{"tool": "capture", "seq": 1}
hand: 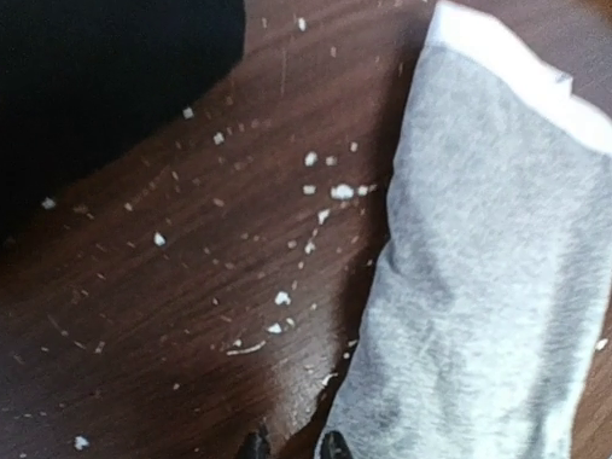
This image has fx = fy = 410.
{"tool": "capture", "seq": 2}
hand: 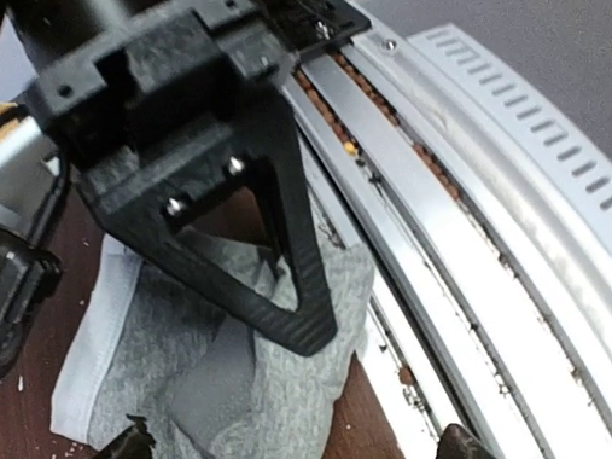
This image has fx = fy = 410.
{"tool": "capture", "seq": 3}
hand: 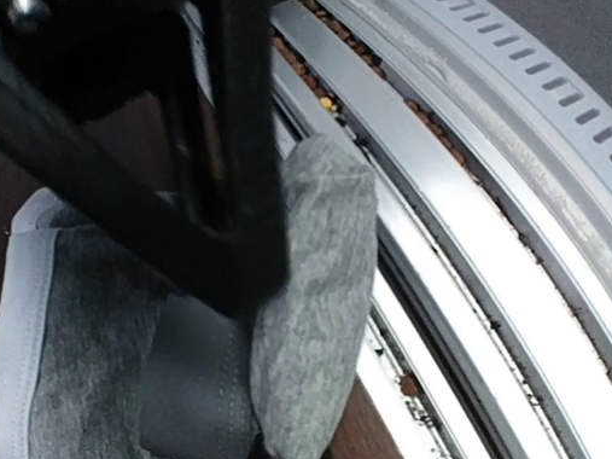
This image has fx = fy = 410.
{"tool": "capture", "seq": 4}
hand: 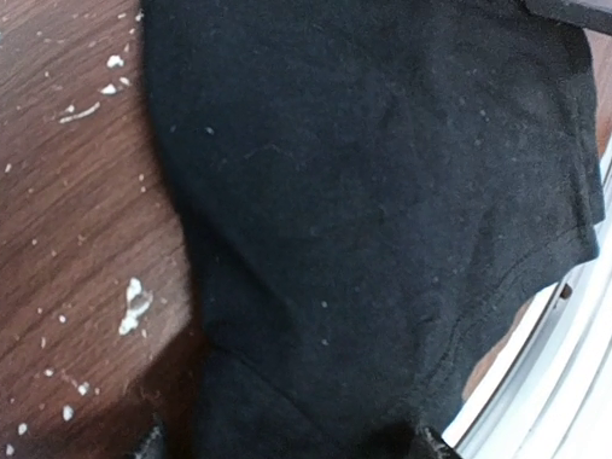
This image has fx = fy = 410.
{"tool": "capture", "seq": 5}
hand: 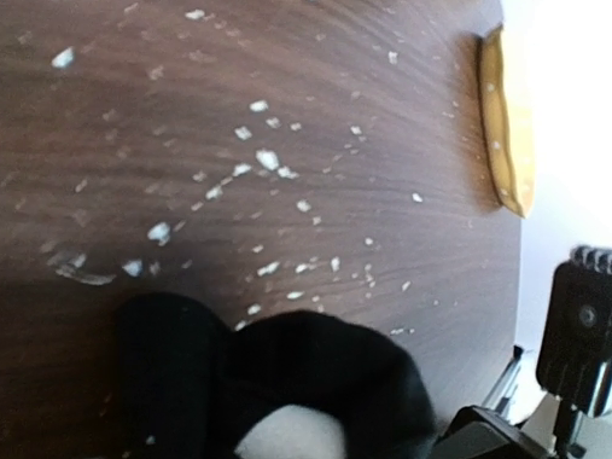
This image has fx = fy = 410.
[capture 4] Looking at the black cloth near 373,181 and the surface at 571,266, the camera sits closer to the black cloth near 373,181.
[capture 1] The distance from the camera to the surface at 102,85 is 8.2 centimeters.
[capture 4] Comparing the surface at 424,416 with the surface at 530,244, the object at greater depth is the surface at 530,244.
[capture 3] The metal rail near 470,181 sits 14.3 centimeters from the camera.
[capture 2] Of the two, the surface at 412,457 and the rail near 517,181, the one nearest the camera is the surface at 412,457.
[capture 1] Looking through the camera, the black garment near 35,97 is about 7.0 centimeters away.
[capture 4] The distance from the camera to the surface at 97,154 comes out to 9.9 centimeters.
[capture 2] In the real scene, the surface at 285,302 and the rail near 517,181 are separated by 12.7 centimeters, point to point.
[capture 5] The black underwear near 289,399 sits 8.0 centimeters from the camera.
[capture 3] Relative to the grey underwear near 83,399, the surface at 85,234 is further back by 2.8 centimeters.
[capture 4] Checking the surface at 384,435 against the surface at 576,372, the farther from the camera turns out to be the surface at 576,372.
